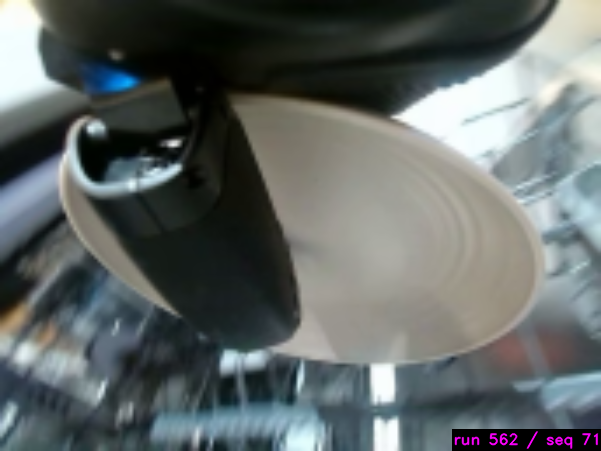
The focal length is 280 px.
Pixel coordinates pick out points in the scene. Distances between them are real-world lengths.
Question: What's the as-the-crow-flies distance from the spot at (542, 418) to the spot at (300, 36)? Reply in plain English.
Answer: The distance from the spot at (542, 418) to the spot at (300, 36) is 0.261m.

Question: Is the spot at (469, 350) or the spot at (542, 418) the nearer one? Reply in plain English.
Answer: Of the two, the spot at (469, 350) and the spot at (542, 418), the one nearest the camera is the spot at (469, 350).

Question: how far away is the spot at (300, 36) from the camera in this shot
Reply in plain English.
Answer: The spot at (300, 36) sits 0.044m from the camera.

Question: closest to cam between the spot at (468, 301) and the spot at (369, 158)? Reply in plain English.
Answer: Of the spot at (468, 301) and the spot at (369, 158), the camera is closer to the spot at (369, 158).

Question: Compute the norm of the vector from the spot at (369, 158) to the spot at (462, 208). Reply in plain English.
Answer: As the crow flies, the spot at (369, 158) to the spot at (462, 208) is 0.037m.

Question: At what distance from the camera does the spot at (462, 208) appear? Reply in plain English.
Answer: The z-distance from the camera to the spot at (462, 208) is 0.097m.

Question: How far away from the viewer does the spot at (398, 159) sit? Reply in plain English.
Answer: The spot at (398, 159) has a depth from the camera of 0.087m.

